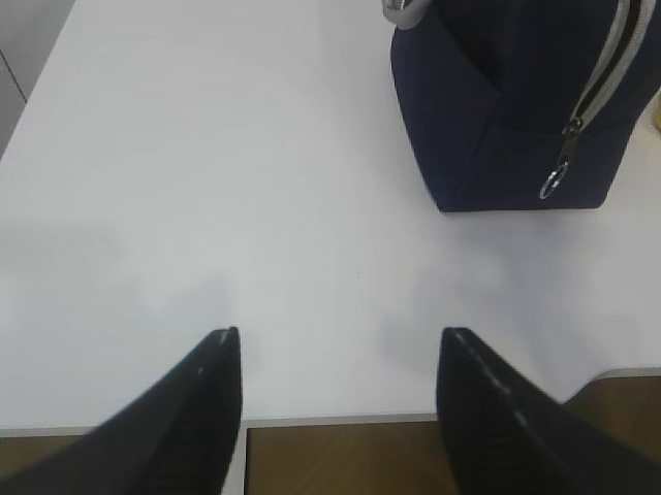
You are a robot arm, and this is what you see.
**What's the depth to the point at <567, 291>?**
316 millimetres

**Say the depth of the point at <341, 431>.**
252 millimetres

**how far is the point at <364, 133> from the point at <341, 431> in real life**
227 millimetres

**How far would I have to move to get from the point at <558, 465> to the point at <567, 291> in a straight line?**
276 millimetres

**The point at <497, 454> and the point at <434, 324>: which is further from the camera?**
the point at <434, 324>

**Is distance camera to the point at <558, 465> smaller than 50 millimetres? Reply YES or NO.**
NO

